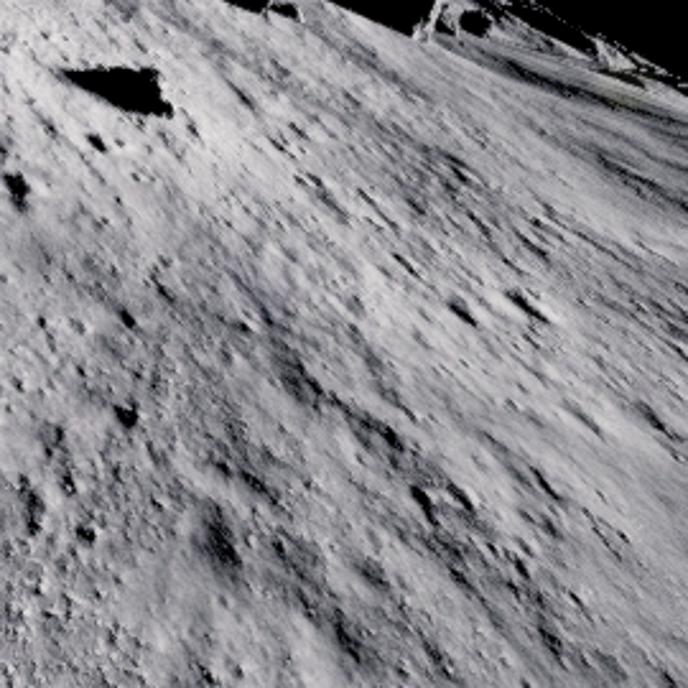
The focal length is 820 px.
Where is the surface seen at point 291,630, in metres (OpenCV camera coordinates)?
(-0.45, 2.89, 9.65)

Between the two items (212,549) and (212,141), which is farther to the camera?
(212,141)

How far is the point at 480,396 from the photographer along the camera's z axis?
52.3 feet

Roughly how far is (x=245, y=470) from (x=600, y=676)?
5.12m

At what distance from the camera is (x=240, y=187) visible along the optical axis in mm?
19563

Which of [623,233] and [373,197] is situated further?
[623,233]

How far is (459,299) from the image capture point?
1982 centimetres

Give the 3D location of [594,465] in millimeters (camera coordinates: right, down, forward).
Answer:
(4739, 2168, 15487)

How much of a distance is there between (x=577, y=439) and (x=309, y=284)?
6.10 m

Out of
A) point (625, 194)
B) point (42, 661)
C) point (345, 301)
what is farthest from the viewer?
point (625, 194)

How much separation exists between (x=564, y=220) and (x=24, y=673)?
2817 cm

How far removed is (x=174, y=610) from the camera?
9248mm

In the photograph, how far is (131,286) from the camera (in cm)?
1375

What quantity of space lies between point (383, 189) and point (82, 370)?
592 inches

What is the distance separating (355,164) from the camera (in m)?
25.9

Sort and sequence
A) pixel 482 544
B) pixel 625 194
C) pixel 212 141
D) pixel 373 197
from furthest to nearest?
pixel 625 194 → pixel 373 197 → pixel 212 141 → pixel 482 544

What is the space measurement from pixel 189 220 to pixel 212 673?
32.2 feet

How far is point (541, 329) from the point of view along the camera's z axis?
2039 centimetres

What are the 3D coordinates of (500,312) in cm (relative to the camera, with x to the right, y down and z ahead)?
(395, -86, 2025)

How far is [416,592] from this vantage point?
10864 millimetres

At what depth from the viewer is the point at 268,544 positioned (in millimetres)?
10520

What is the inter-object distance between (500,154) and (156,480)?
32860 millimetres

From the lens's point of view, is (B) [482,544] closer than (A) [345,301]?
Yes
